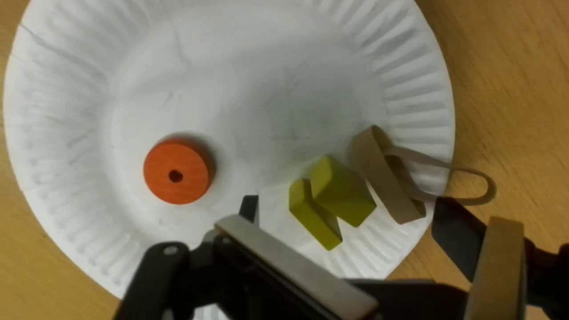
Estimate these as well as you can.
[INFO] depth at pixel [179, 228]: 19.7 centimetres
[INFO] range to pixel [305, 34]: 16.3 centimetres
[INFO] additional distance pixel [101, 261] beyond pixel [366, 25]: 2.5 centimetres
